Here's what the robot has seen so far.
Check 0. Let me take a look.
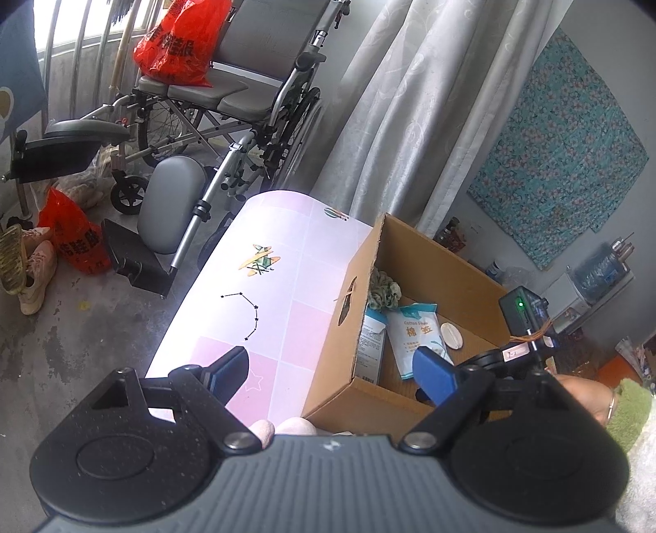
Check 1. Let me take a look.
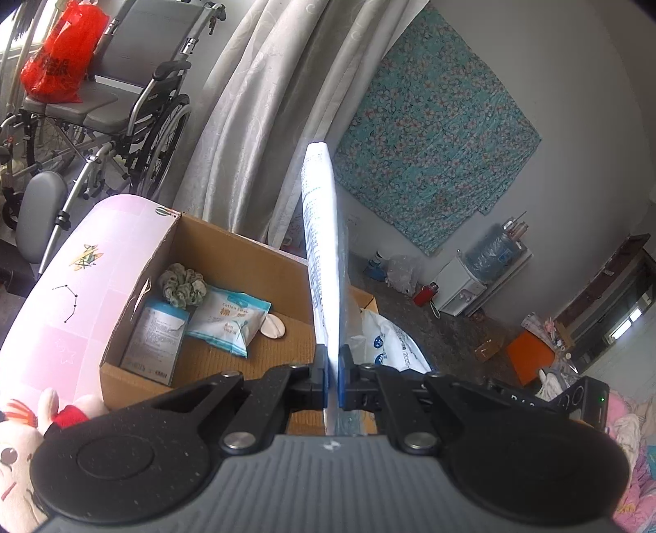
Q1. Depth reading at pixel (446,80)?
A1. 127.5 centimeters.

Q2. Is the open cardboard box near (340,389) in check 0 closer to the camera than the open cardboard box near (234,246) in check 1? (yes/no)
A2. Yes.

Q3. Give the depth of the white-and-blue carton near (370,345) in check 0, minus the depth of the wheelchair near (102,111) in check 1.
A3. -23.0 centimeters.

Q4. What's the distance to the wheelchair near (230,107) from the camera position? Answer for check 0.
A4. 69.7 centimeters.

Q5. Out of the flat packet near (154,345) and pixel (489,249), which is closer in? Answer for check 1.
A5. The flat packet near (154,345).

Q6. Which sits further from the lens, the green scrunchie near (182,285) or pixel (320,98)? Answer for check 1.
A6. Pixel (320,98).

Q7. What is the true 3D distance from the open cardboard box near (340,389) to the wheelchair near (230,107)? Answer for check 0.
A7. 76.1 centimeters.

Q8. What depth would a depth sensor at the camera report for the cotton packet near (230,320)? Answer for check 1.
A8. 45.5 centimeters.

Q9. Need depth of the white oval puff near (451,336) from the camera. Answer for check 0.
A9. 50.2 centimeters.

